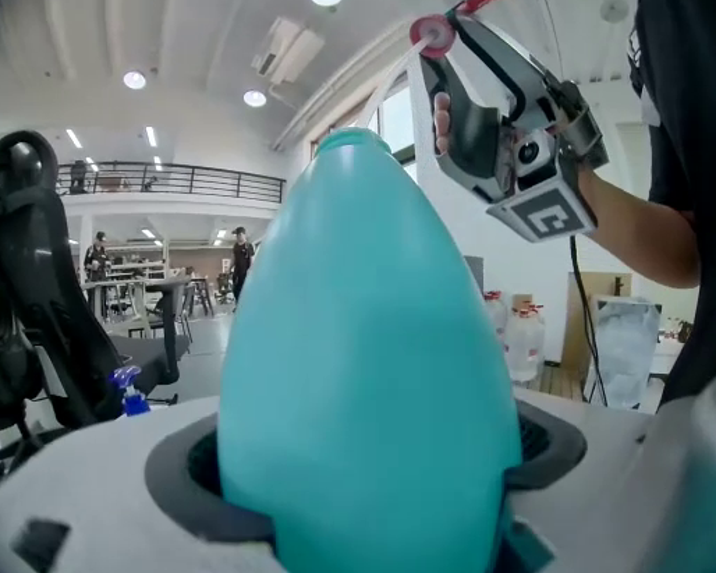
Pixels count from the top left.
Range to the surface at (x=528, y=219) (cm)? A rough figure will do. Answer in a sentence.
The photo places the surface at (x=528, y=219) at a depth of 14 centimetres.
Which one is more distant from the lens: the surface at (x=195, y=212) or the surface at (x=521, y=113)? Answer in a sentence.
Between the surface at (x=195, y=212) and the surface at (x=521, y=113), the more distant from the lens is the surface at (x=195, y=212).
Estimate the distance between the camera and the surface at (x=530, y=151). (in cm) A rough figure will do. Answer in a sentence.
The camera depth at the surface at (x=530, y=151) is 10 centimetres.
